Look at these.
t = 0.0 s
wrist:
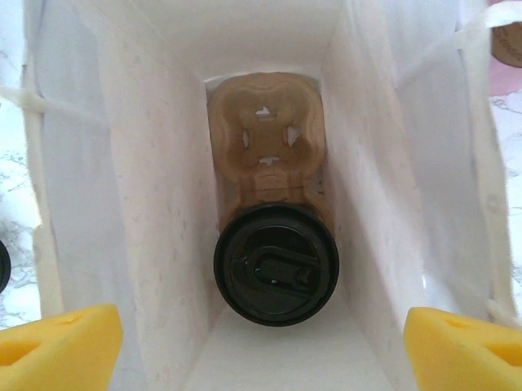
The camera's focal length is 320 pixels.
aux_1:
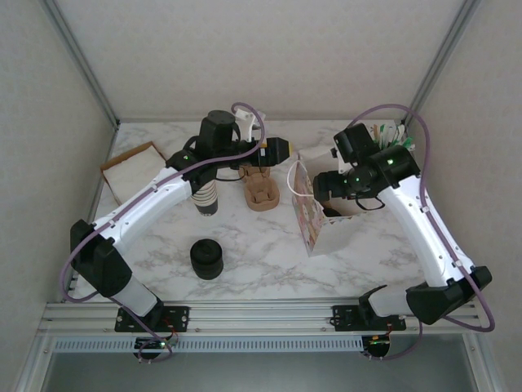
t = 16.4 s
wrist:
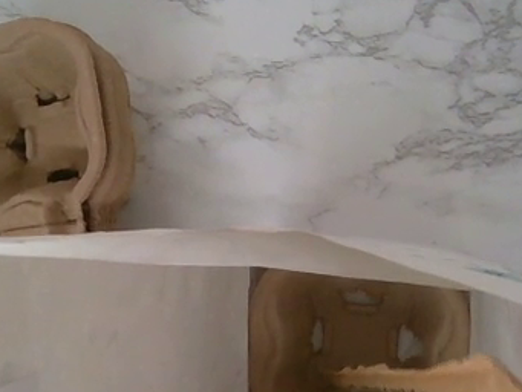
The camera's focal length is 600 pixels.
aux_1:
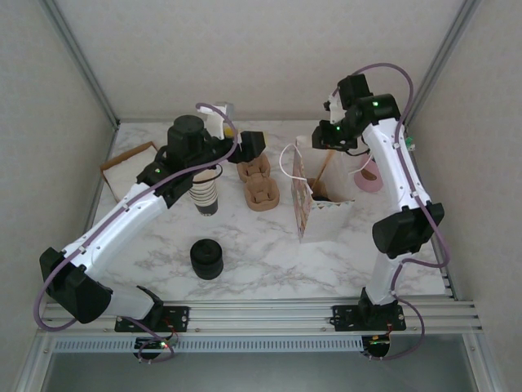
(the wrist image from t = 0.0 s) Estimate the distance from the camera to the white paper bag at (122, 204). Approximately 5.5 in.
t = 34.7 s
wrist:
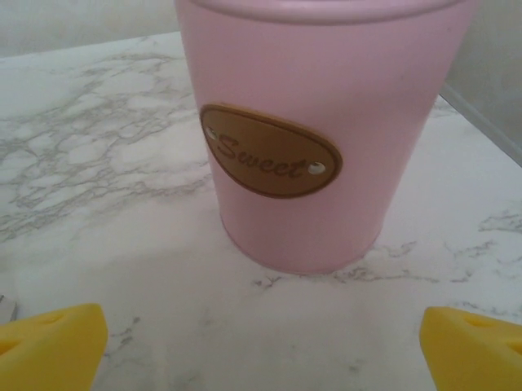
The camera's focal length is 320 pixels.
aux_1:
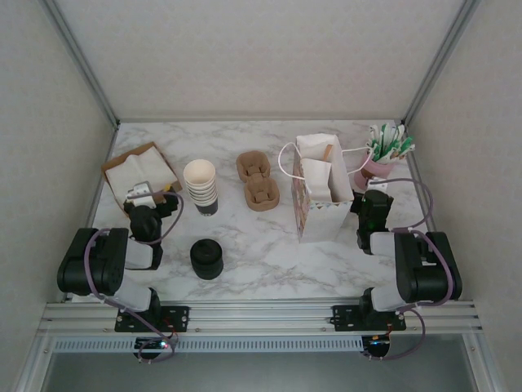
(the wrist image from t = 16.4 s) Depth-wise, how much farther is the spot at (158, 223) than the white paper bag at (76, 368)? 8.8 in farther.
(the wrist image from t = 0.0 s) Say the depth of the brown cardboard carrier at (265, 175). 12.4 in from the camera.
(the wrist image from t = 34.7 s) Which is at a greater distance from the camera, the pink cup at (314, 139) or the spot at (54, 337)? The pink cup at (314, 139) is further away.
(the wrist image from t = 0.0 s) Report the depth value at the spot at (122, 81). Estimated at 5.9 in.
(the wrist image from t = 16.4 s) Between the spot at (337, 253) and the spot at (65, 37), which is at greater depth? The spot at (65, 37) is further away.
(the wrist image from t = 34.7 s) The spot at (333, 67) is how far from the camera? The camera is 3.3 in from the spot at (333, 67).
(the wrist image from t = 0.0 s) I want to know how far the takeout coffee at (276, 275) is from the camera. Around 8.4 in.
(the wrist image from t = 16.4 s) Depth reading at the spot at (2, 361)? 4.9 in.
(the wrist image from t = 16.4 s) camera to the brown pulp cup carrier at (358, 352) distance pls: 13.2 in from the camera.
